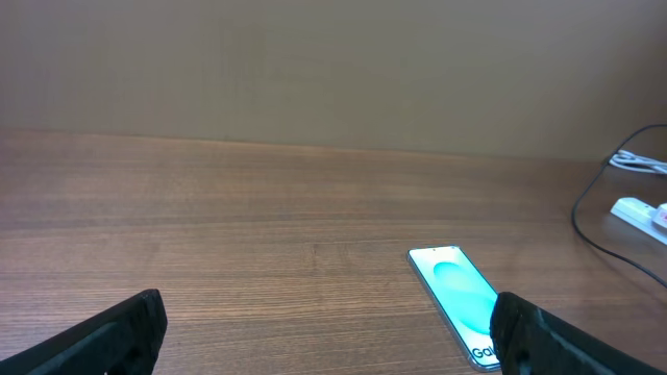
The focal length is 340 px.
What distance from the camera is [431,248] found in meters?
0.396

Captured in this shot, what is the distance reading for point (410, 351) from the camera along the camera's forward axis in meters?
0.284

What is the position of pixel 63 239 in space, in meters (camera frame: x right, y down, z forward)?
(-0.275, 0.051, 0.340)

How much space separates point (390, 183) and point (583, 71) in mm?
461

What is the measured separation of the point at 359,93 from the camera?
1.943 ft

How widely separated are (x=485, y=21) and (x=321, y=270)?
0.502 m

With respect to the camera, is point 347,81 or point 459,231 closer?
point 459,231

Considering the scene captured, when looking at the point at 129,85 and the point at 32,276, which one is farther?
the point at 129,85

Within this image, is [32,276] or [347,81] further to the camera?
[347,81]

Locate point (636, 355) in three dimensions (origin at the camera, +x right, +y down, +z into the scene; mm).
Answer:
(282, 156, 312)

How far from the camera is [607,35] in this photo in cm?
61.5

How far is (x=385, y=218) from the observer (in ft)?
1.489

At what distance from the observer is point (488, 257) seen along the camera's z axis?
410mm

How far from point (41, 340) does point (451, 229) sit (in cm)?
43.0

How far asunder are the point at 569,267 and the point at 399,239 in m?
0.215

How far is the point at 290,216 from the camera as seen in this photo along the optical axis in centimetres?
42.9

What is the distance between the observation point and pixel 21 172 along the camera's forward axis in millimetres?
430

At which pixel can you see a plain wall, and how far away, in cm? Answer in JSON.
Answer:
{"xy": [334, 63], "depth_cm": 55.9}
